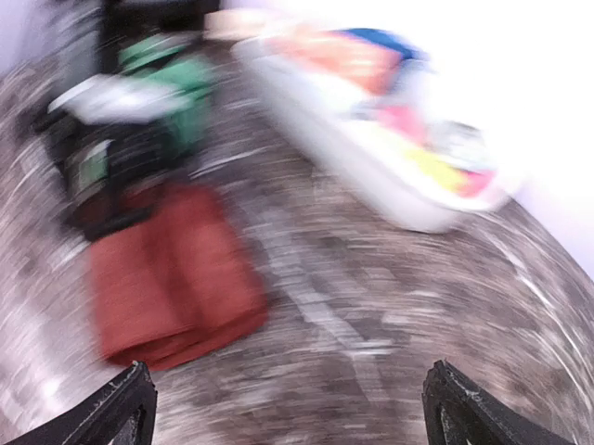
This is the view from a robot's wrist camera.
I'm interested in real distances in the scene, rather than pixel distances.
[request] Determine the distance from the spot at pixel (x=360, y=323) to the spot at pixel (x=317, y=347).
[reply] 44 millimetres
[request] Range to the spot at pixel (x=351, y=423)?
[reply] 200 millimetres
[request] From where this photo was taken, how far away is the spot at pixel (x=474, y=104)?
[reply] 410 millimetres
[request] Which object, the spot at pixel (x=469, y=289) or the spot at pixel (x=317, y=347), has more distance to the camera?
[reply] the spot at pixel (x=469, y=289)
[request] Could you estimate how far the spot at pixel (x=347, y=366) is from the camera?
[reply] 228 millimetres
[request] Estimate the camera's range to the spot at pixel (x=106, y=400).
[reply] 66 millimetres
[request] I'd like the distance from the camera to the spot at pixel (x=360, y=323).
[reply] 254 millimetres
